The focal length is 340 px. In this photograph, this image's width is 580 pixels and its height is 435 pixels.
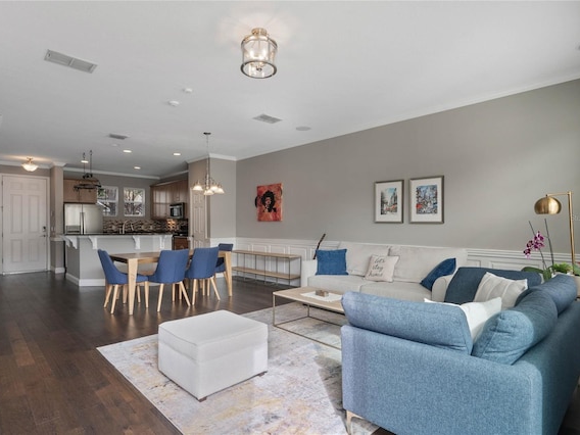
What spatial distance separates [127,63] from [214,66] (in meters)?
0.84

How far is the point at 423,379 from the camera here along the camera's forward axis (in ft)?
5.50

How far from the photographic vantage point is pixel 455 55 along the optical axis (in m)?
3.16

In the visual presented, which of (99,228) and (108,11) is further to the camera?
(99,228)

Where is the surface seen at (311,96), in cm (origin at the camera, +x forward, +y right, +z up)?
(413, 26, 148)

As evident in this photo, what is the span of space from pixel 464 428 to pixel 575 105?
3682 mm

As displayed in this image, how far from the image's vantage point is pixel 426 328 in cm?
169

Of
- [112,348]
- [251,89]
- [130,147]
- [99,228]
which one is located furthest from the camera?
[99,228]

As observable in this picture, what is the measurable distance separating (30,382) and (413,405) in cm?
280

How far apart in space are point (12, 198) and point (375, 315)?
9729 mm

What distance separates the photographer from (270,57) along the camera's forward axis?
2.55 m

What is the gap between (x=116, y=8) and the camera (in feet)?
7.74

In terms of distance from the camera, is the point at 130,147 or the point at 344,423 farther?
the point at 130,147

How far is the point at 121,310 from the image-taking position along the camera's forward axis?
15.2 ft

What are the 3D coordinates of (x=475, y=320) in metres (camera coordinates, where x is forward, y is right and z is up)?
(1.78, 0.96, -0.53)

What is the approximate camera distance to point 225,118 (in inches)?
196

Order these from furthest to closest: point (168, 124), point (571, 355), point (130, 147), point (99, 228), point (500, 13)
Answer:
point (99, 228)
point (130, 147)
point (168, 124)
point (500, 13)
point (571, 355)

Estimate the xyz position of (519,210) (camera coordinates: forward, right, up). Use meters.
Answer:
(3.95, 2.63, 0.08)

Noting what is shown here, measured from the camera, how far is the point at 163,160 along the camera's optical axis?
322 inches

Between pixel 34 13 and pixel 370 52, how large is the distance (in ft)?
8.80

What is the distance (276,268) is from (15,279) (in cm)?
572

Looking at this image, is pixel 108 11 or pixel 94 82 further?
pixel 94 82

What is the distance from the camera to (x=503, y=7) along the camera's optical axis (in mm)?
2465
